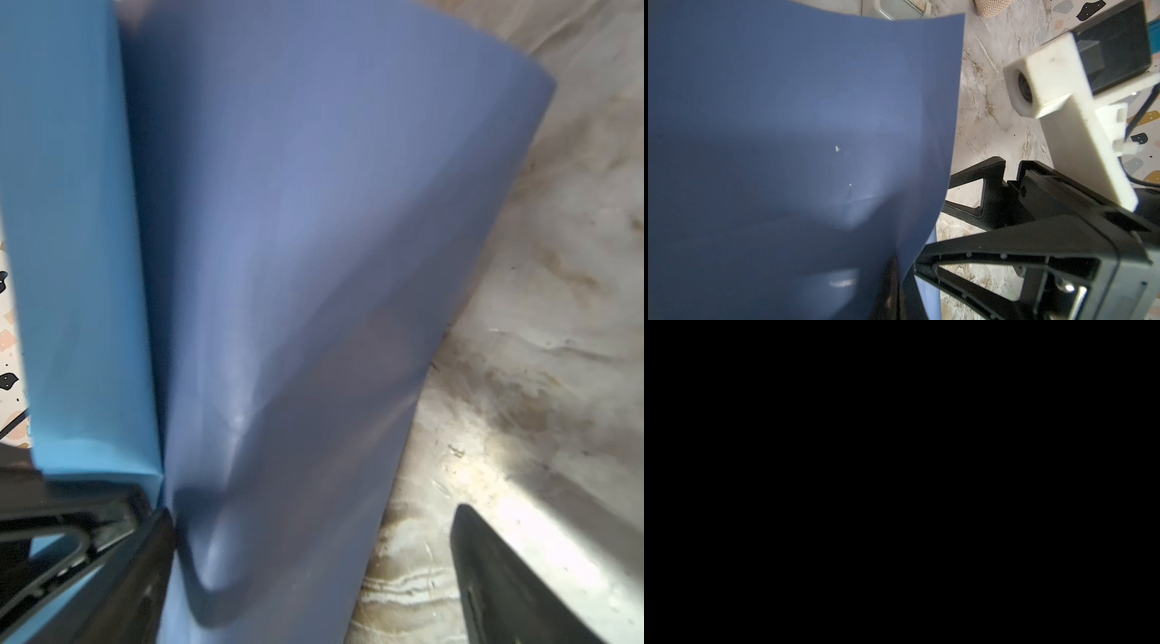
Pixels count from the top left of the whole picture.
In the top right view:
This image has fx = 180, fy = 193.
(1) How far is the surface at (1045, 100) from me, looking through this camera? Report lengths in inches.
Solution: About 3.5in
(2) I need to know if the surface at (968, 243) is closer than 2in to the camera. Yes or no?
Solution: No
(3) camera to the surface at (1072, 15) distance pls
Report lengths in inches.
Solution: About 17.0in
(4) Please tell me the depth of the surface at (987, 151) as seen from the camera. Report lengths in inches.
Solution: About 10.9in
(5) Tell me how far into the scene the surface at (1073, 91) sits, measured from the camera. Report lengths in inches.
Solution: About 3.4in
(6) Can you tell how far the surface at (959, 174) is from the camera? Report lengths in inches.
Solution: About 6.0in
